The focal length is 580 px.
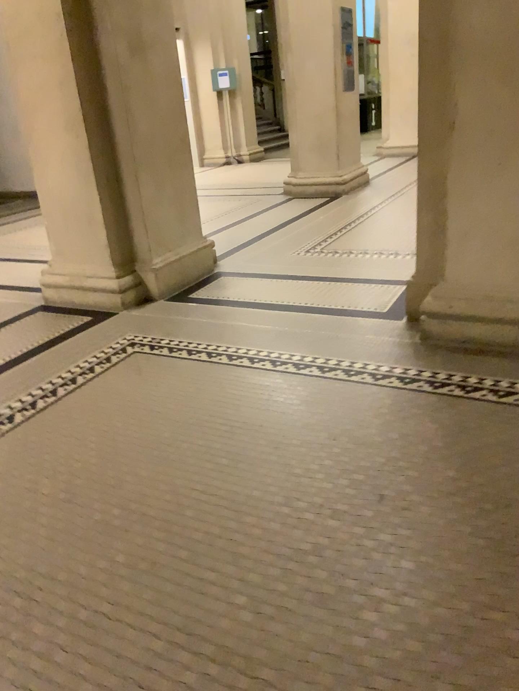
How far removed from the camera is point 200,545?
167 centimetres

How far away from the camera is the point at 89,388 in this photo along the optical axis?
2.75 m

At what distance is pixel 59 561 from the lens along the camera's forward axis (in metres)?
1.66

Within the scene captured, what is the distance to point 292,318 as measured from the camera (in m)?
3.29

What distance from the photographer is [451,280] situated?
2.81m

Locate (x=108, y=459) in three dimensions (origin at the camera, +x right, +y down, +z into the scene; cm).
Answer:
(-56, 45, 215)

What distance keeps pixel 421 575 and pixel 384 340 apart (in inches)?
60.3

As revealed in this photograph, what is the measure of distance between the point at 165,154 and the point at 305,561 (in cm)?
297

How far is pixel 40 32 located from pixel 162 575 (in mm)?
3200

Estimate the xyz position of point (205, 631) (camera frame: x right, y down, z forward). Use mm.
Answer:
(-127, 708, 1388)

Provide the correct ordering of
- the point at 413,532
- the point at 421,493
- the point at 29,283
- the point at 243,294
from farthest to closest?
1. the point at 29,283
2. the point at 243,294
3. the point at 421,493
4. the point at 413,532

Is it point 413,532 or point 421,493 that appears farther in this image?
point 421,493

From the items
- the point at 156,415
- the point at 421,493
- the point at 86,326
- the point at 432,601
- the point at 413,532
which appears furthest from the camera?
the point at 86,326

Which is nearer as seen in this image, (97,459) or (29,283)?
(97,459)

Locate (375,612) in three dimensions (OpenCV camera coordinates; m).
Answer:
(0.28, 0.67, 1.39)

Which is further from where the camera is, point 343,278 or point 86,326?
point 343,278

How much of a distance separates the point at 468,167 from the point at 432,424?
1.21 meters

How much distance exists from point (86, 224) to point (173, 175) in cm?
66

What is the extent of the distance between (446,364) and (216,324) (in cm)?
134

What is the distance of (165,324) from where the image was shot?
135 inches

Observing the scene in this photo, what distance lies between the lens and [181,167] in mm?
4000

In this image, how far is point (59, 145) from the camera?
11.9ft

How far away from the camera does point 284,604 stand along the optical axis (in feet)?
4.73
